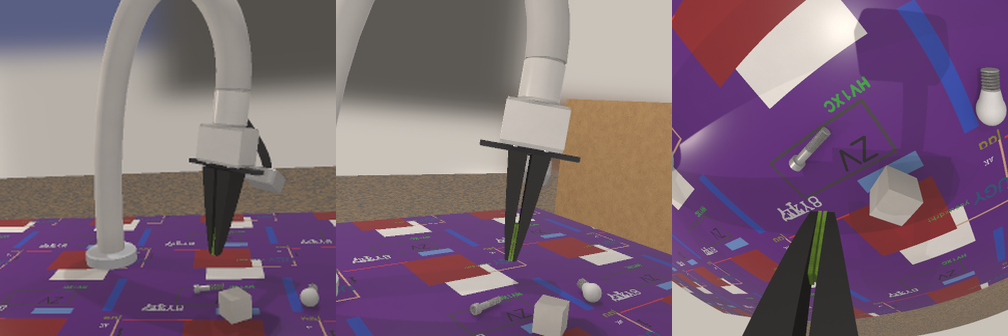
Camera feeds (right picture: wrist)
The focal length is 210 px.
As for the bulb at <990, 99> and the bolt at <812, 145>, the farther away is the bolt.
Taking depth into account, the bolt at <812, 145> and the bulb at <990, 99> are 13.2 centimetres apart.
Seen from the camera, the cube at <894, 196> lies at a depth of 14.7 centimetres.
